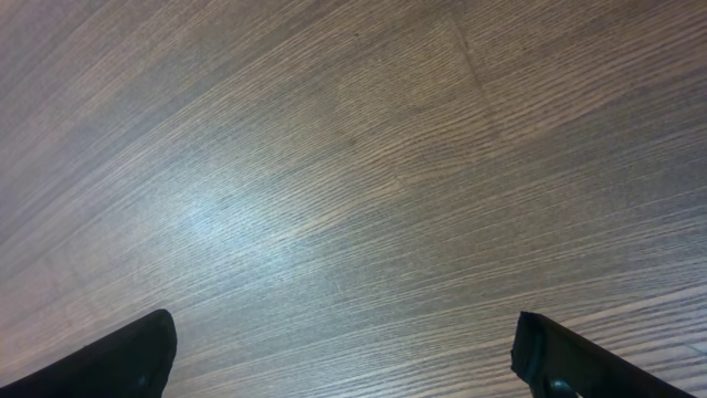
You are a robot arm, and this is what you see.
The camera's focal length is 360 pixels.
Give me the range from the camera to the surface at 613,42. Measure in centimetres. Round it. Approximately 21 centimetres
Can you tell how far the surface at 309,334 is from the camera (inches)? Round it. Approximately 12 inches
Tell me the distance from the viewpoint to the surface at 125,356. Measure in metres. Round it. Approximately 0.07 metres
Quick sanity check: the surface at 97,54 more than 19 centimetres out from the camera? Yes
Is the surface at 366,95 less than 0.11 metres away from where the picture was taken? No
